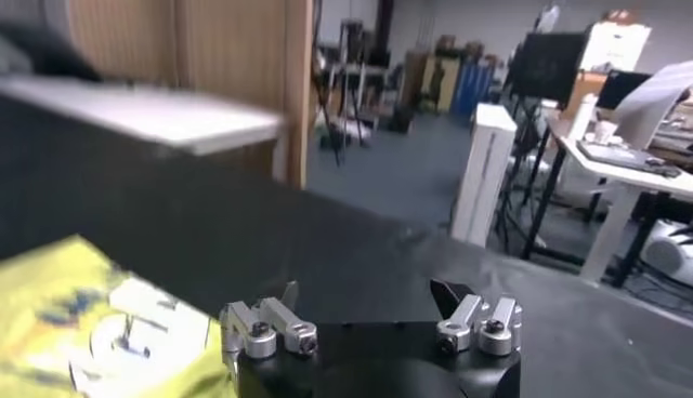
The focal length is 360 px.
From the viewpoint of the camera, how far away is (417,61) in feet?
20.49

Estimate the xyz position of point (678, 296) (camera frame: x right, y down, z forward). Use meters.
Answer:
(1.867, 0.520, 2.000)

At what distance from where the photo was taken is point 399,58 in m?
6.51

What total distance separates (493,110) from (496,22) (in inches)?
215.13

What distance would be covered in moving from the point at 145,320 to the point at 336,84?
471.0 cm

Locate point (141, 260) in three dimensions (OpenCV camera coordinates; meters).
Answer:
(-0.238, 0.063, 0.408)

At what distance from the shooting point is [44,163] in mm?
624

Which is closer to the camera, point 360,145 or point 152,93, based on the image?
point 152,93

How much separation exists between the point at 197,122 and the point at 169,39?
148.5cm

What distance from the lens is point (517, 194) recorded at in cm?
327.2

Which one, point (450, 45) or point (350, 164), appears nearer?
point (350, 164)

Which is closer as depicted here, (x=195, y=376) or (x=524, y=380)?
(x=195, y=376)

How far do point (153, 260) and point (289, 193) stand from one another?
0.27m

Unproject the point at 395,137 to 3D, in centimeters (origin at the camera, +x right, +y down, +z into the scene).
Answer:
(64.4, -90.4, 481.7)

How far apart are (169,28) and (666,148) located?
313.8 cm

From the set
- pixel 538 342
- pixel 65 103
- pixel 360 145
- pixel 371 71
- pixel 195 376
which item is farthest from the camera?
pixel 371 71

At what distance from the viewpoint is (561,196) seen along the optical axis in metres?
3.18

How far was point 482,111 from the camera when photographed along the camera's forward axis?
1354 millimetres

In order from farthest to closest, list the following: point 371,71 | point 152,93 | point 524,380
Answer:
point 371,71 → point 152,93 → point 524,380

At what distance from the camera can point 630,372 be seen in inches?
13.40

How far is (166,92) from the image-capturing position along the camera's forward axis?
144.1 cm

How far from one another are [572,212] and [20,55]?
11.798 feet

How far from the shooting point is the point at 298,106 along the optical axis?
125.5cm
